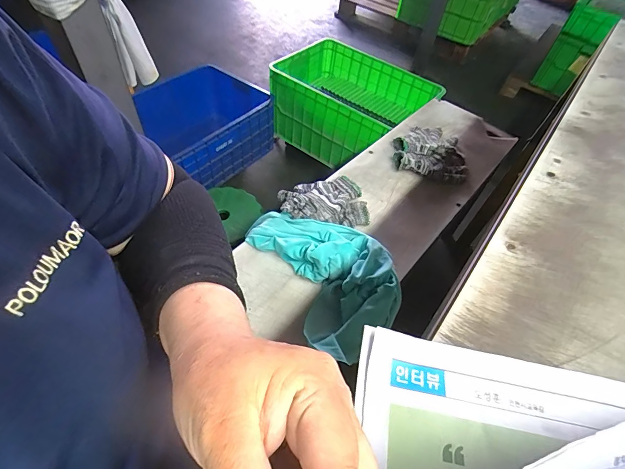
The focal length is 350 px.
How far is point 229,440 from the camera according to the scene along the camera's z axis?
13.1cm

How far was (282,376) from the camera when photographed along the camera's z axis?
0.472 ft

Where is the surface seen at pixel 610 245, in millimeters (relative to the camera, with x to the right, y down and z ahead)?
(304, 11, 353)

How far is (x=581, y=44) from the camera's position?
5.934 feet

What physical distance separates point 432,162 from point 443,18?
190.9 centimetres

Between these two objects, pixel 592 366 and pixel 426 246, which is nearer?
pixel 592 366

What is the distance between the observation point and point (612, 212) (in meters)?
0.39

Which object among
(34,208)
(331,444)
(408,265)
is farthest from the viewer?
(408,265)

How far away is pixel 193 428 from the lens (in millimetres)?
140

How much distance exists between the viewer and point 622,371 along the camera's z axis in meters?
0.27

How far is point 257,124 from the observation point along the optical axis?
1491mm

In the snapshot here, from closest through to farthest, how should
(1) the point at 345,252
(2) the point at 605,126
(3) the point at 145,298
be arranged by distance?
1. (3) the point at 145,298
2. (2) the point at 605,126
3. (1) the point at 345,252

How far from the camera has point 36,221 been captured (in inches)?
6.57

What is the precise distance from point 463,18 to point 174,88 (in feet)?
5.88

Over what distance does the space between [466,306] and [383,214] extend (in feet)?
1.89

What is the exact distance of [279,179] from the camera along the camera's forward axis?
5.806 feet

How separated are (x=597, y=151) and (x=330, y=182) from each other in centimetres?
53.3

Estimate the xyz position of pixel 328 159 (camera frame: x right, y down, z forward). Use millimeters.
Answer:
(69, -330, 1530)

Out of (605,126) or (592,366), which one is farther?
(605,126)

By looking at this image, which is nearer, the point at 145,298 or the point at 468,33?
the point at 145,298

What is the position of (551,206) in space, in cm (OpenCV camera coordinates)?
(26.5, -3.1, 38.4)

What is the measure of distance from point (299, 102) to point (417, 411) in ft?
4.45

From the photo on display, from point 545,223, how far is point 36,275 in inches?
16.81
